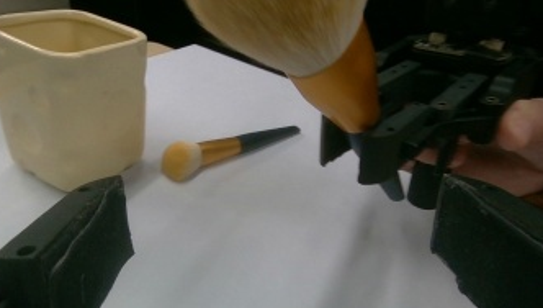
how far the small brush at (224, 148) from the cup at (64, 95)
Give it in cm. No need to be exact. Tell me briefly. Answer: It's about 15 cm.
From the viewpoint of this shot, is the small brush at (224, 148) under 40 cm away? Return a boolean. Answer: True
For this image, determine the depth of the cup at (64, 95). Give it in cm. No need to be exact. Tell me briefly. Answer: Its depth is about 20 cm.
